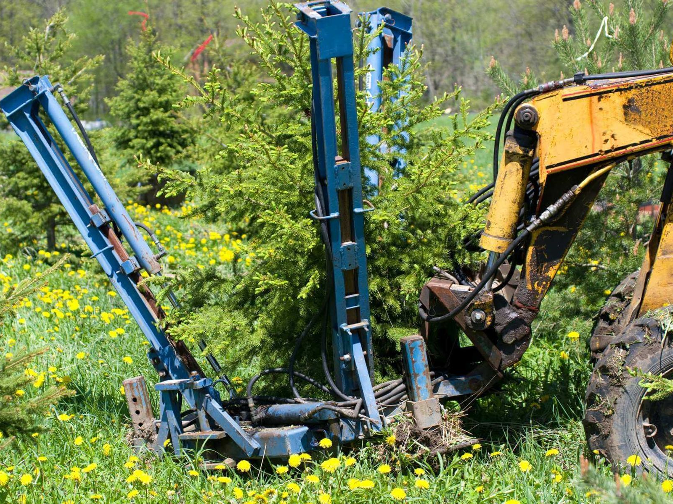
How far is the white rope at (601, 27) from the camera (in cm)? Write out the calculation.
Edges: (607, 16), (577, 61)
Physical size: about 35.7 cm
Size in the image = sqrt((607 - 577)^2 + (61 - 16)^2) = 54 px
Focal length: about 780 px
Distance from the camera = focal length * physical size / size in the image = 780 * 35.7 / 54 = 515.7 cm
